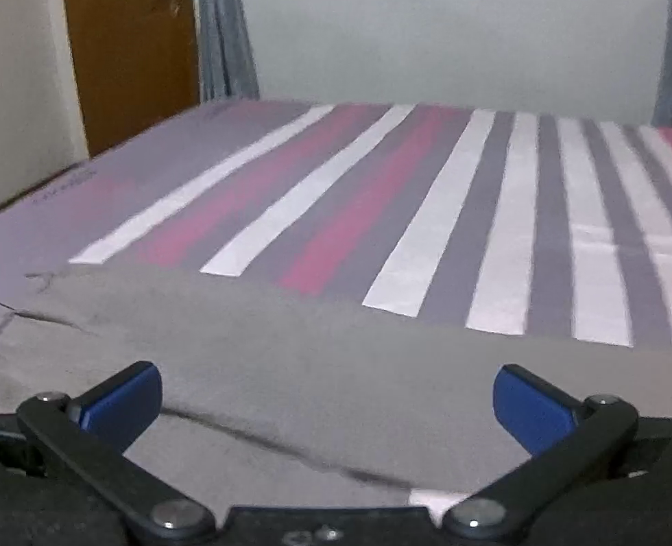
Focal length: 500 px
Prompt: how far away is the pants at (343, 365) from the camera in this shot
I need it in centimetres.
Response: approx. 42.1 cm

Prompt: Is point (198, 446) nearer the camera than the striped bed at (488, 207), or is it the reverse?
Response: point (198, 446)

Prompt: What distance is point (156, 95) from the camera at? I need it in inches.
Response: approx. 86.2 in

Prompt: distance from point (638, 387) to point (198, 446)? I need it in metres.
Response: approx. 0.350 m

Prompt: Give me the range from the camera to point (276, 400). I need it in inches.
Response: approx. 15.1 in

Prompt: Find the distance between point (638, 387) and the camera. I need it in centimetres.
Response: approx. 35.6 cm

